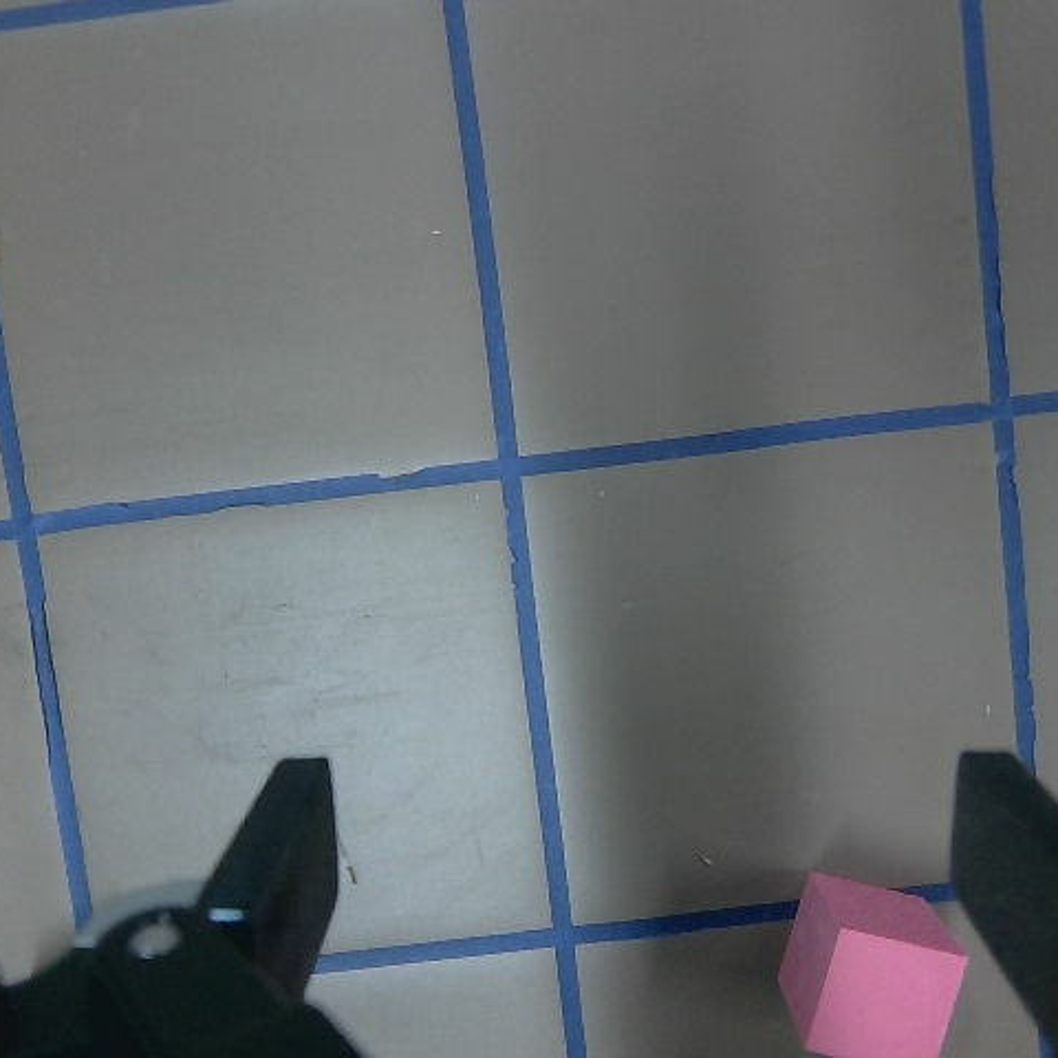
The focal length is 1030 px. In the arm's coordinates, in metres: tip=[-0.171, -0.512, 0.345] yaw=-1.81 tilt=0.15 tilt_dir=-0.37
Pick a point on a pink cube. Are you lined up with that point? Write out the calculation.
Pink cube: at (871, 966)
Going straight down, the gripper lands at: (596, 563)
Error right in the picture ≈ 0.119 m
Error up in the picture ≈ -0.174 m
Picture right, in the arm's axes = (cos(yaw), sin(yaw)) = (cos(-1.81), sin(-1.81)) = (-0.237, -0.972)
Picture up, in the arm's axes = (-sin(yaw), cos(yaw)) = (0.972, -0.237)
Move = error right × picture right + error up × picture up = 0.119 × (-0.237, -0.972) + (-0.174) × (0.972, -0.237) = (-0.197, -0.074) m
New position = tip + move = (-0.171, -0.512) + (-0.197, -0.074) = (-0.368, -0.586) m
Distance to move = √((-0.197)² + (-0.074)²) = 0.210 m
Lined up (within 0.02 m)? 0.210 ≥ 0.02, so no
